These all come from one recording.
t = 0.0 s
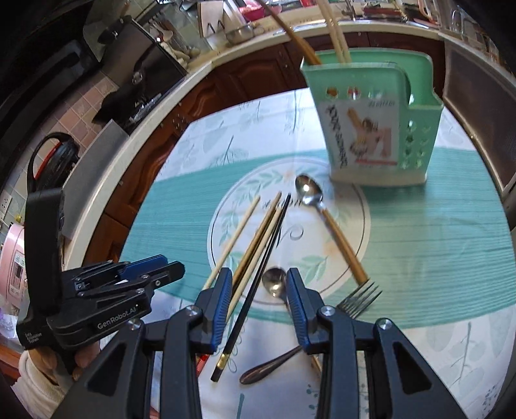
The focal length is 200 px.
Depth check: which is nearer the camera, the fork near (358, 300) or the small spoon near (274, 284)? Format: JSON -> {"estimate": "fork"}
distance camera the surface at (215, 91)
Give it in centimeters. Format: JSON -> {"estimate_cm": 80.4}
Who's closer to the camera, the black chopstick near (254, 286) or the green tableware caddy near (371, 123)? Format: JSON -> {"estimate": "green tableware caddy"}
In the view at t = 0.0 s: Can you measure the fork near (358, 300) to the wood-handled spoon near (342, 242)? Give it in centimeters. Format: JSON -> {"estimate_cm": 5.9}
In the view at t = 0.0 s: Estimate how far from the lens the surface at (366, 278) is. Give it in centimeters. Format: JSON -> {"estimate_cm": 15.6}
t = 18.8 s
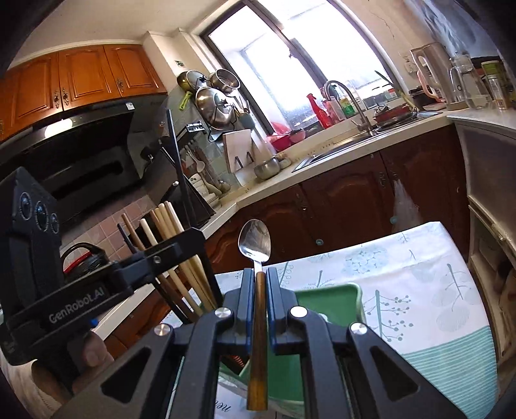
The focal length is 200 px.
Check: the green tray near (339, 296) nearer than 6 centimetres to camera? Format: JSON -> {"estimate": false}
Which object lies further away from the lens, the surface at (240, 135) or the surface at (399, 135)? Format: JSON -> {"estimate": "surface at (240, 135)"}
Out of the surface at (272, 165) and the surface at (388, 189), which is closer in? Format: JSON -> {"estimate": "surface at (388, 189)"}
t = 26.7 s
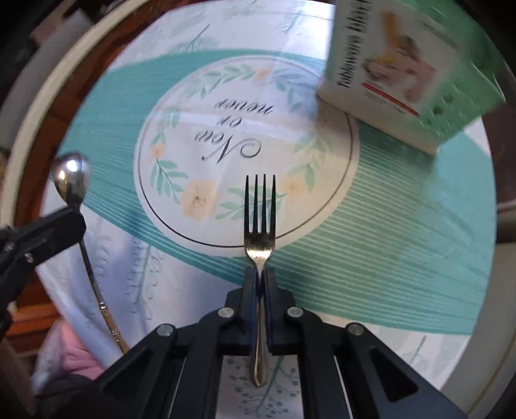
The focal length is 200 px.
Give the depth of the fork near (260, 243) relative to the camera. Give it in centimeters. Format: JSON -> {"estimate_cm": 13.1}
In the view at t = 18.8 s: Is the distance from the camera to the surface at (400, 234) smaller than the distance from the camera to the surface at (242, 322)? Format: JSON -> {"estimate": false}
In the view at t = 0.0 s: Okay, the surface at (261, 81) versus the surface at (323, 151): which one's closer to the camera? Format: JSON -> {"estimate": "surface at (323, 151)"}
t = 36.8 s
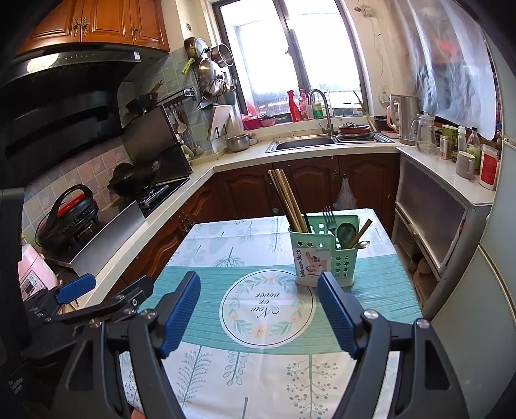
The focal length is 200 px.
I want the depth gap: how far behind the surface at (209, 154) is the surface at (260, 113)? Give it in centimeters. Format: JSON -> {"estimate_cm": 34.4}
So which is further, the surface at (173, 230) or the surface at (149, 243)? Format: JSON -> {"estimate": "surface at (173, 230)"}
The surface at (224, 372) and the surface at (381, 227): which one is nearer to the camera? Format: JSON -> {"estimate": "surface at (224, 372)"}
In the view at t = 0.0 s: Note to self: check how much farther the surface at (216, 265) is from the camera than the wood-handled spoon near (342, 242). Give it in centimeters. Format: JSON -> {"estimate_cm": 5.9}
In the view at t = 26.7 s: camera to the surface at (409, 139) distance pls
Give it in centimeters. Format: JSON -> {"estimate_cm": 12.2}
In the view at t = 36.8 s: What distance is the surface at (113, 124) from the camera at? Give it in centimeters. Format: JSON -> {"estimate_cm": 89.9}
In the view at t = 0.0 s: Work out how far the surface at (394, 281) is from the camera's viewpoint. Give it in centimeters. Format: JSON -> {"estimate_cm": 14.5}
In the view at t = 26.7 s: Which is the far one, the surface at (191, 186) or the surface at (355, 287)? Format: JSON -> {"estimate": "surface at (191, 186)"}
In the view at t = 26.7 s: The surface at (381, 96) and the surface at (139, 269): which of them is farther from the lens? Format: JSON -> {"estimate": "surface at (139, 269)"}
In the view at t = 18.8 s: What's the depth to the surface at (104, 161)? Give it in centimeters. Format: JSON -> {"estimate_cm": 93.4}
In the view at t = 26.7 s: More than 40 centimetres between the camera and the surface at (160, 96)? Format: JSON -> {"estimate": false}
